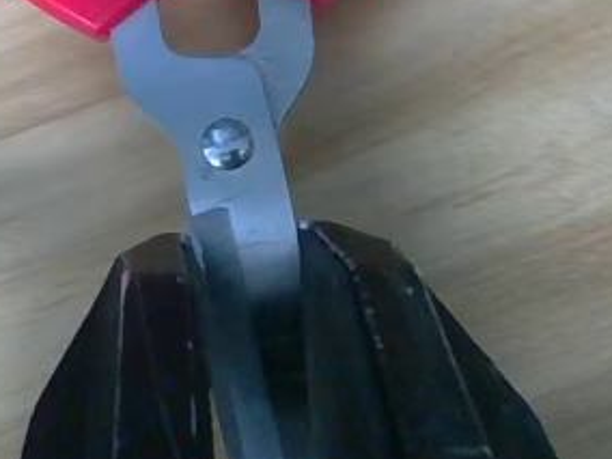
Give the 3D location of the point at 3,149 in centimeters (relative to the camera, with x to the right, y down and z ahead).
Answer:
(-4.4, -1.2, 12.0)

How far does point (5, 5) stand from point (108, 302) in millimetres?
66

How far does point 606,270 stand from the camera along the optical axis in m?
0.120

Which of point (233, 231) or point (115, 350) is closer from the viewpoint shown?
point (115, 350)

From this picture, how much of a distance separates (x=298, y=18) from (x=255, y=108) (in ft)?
0.045

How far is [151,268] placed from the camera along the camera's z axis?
0.280ft

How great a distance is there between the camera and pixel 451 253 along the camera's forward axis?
11.9 cm

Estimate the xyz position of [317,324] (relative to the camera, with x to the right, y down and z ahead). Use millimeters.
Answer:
(1, 10, 90)

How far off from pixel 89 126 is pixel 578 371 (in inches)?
2.93

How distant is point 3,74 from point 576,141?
83 mm

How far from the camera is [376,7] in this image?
12.4 centimetres

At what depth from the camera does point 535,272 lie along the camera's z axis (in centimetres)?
12.0

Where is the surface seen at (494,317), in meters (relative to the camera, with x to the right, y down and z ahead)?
(0.024, 0.012, 0.118)

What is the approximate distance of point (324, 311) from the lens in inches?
3.47

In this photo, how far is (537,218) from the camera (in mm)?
121

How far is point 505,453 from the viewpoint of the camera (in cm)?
7.1

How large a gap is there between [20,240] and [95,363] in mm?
50

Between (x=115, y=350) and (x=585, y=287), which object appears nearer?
(x=115, y=350)

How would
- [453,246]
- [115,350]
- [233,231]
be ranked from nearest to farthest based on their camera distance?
[115,350], [233,231], [453,246]

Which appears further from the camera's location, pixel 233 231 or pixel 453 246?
pixel 453 246

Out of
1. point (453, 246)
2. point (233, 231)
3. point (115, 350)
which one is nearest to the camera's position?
point (115, 350)

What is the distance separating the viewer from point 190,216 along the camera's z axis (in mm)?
100

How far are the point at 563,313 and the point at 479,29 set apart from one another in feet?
0.134
